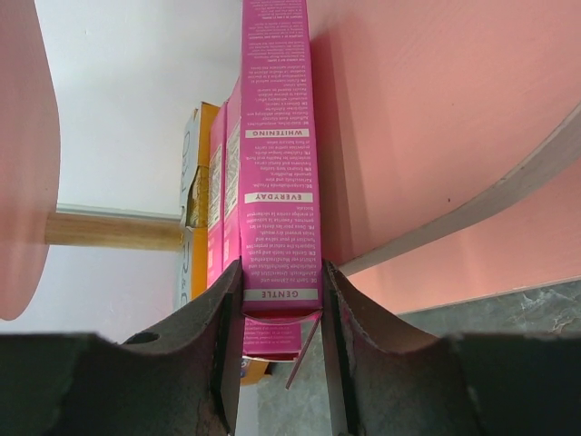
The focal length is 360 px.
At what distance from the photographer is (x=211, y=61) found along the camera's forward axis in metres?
0.43

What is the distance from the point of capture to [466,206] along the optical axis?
0.10m

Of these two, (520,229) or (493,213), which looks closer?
(493,213)

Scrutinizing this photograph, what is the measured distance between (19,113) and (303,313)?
0.722 ft

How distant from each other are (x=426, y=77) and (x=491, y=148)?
35 millimetres

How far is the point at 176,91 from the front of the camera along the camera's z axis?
477 mm

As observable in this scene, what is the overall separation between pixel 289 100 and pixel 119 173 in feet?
2.01

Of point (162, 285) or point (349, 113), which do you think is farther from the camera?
point (162, 285)

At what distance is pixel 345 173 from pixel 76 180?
69.4 cm

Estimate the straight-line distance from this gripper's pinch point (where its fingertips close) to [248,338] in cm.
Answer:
3.6

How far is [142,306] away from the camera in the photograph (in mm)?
796

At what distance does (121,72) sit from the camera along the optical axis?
0.44 meters

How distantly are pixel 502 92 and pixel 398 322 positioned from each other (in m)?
0.06

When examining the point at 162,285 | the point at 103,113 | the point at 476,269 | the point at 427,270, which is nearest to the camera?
the point at 476,269

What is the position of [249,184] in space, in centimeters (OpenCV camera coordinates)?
(-1.6, -1.3, 14.1)

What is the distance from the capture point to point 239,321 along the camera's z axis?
0.370 feet

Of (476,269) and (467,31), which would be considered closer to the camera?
(467,31)

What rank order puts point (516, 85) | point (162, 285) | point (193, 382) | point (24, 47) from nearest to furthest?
point (193, 382), point (516, 85), point (24, 47), point (162, 285)

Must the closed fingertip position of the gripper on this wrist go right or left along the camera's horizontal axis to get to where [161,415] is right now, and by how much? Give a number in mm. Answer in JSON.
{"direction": "left", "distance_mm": 17}

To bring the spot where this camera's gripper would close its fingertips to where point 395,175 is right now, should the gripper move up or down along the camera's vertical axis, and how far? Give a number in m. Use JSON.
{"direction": "up", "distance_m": 0.035}

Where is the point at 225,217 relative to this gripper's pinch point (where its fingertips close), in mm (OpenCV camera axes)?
(-34, -21, 56)

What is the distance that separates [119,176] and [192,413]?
0.70 metres

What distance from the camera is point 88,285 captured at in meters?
0.77

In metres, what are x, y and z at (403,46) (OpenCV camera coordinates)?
(0.039, -0.059, 0.121)

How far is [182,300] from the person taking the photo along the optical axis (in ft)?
0.89

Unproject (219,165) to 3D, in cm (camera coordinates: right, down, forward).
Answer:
(-4.5, -3.5, 23.2)

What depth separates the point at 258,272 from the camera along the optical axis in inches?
5.09
